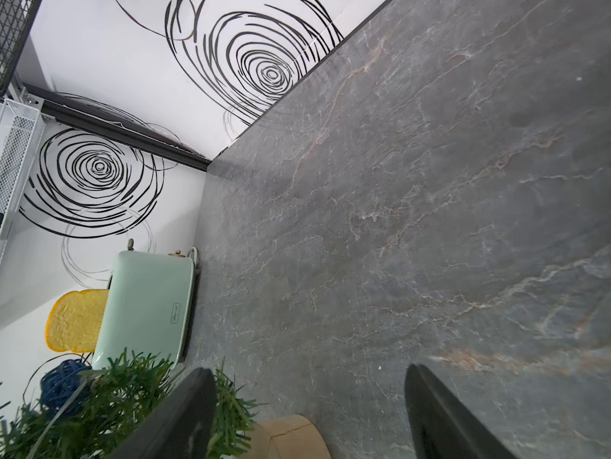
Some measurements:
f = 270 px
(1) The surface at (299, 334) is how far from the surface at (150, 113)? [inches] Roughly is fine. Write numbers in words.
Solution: Twenty-five inches
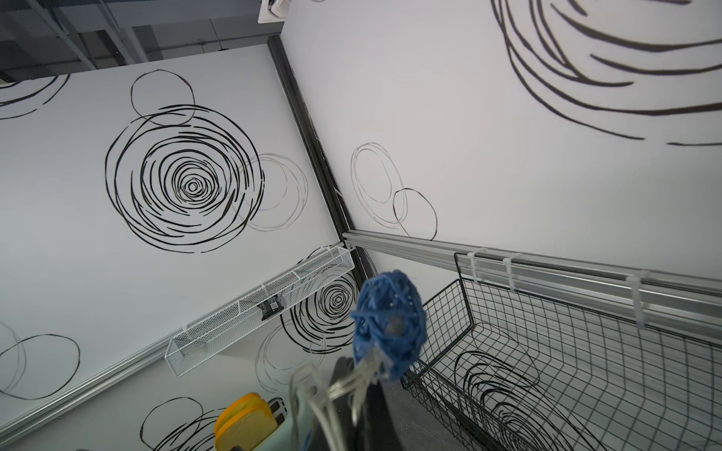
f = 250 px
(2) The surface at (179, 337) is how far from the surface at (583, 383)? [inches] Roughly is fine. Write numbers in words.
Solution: Twenty-nine inches
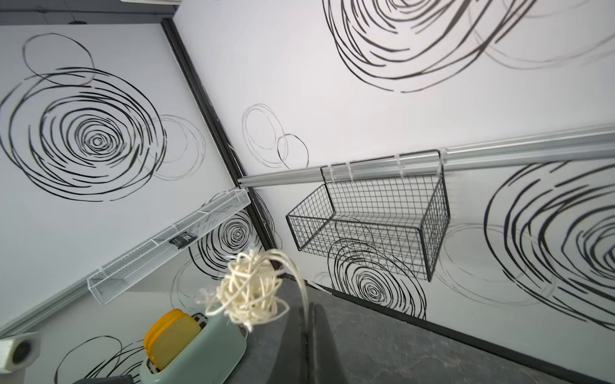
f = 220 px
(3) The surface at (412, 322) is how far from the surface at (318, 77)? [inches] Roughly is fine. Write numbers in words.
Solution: Twenty-five inches
